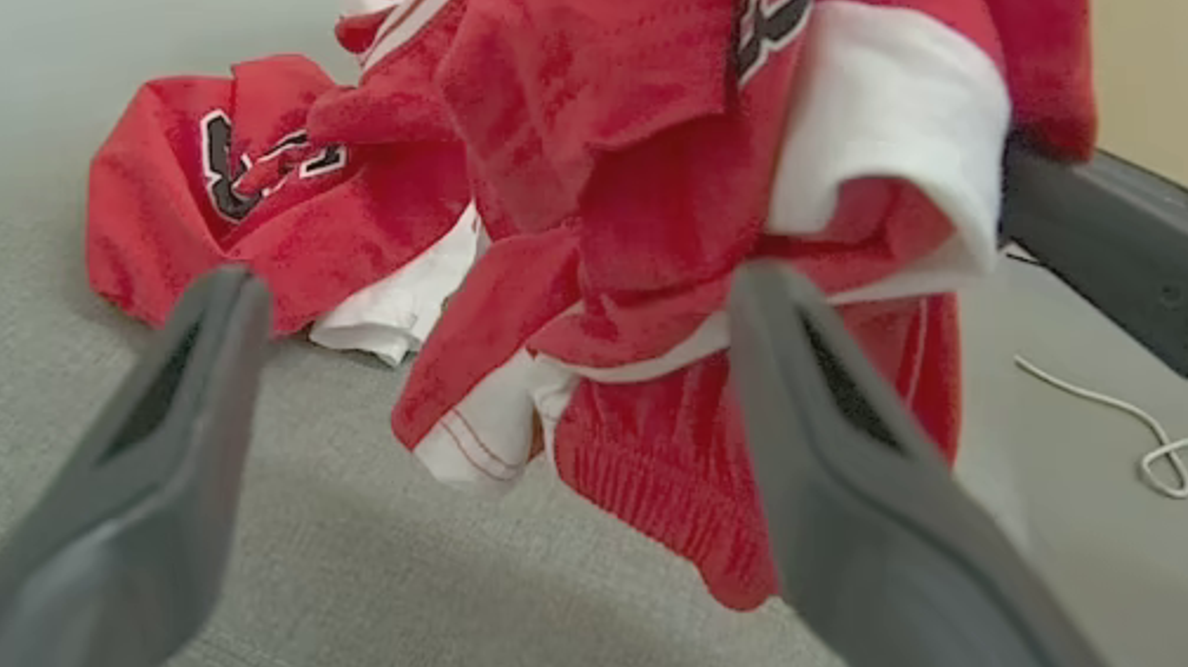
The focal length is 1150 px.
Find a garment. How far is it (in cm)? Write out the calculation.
Position in the image: (776, 15)
Edges: (460, 25), (987, 267)
Span in the image = sqrt((987 - 460)^2 + (267 - 25)^2) = 580 px
Real span: about 9.3 cm
Depth = focal length * real span / span in the image = 1150 * 9.3 / 580 = 18.4 cm
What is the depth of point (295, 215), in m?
0.441
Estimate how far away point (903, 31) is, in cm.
17.3
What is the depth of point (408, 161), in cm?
45.1
